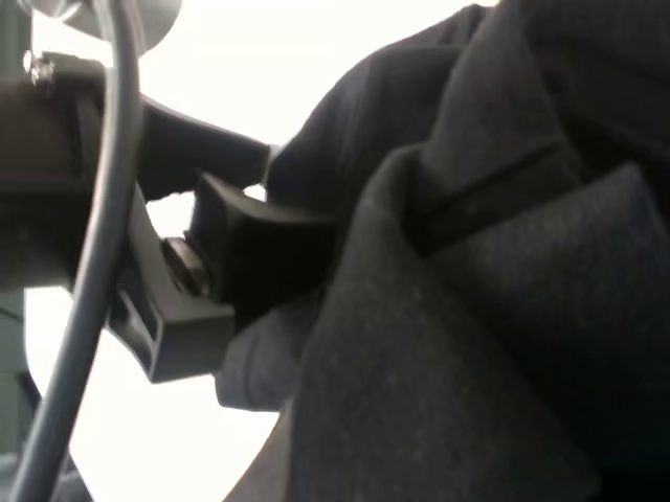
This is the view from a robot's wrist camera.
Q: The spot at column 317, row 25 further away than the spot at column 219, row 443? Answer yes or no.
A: no
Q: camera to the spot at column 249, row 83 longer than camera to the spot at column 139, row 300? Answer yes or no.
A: yes
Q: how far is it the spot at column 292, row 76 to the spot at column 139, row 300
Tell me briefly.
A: Roughly 168 mm in a straight line.
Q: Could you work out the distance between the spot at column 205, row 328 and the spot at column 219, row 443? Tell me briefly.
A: The distance is about 249 mm.
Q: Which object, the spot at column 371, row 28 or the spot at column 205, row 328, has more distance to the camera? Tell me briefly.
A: The spot at column 371, row 28 sits farther back.
